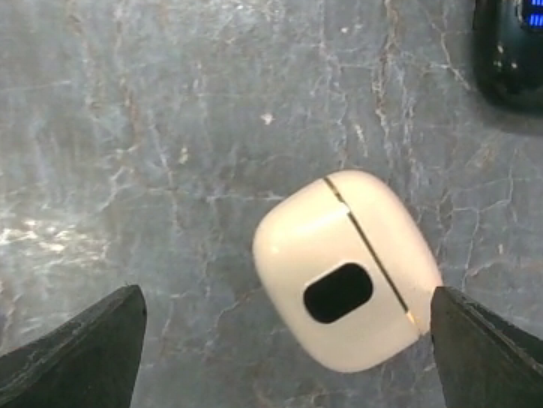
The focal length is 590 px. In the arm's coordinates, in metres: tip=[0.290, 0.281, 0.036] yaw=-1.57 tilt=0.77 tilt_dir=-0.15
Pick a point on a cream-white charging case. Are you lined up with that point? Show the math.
Cream-white charging case: pixel (348, 272)
Spot straight below the gripper: (283, 304)
Gap right in the image ≈ 0.016 m
Gap up in the image ≈ 0.009 m
Image right, in the arm's axes = (cos(yaw), sin(yaw)) = (cos(-1.57), sin(-1.57)) = (0.001, -1.000)
Image up, in the arm's axes = (-sin(yaw), cos(yaw)) = (1.000, 0.001)
Move = gap right × image right + gap up × image up = 0.016 × (0.001, -1.000) + 0.009 × (1.000, 0.001) = (0.009, -0.016) m
New position = tip + move = (0.290, 0.281) + (0.009, -0.016) = (0.299, 0.265) m
Distance to move = √(0.009² + (-0.016)²) = 0.018 m
Lined up (within 0.02 m)? 0.018 < 0.02, so yes
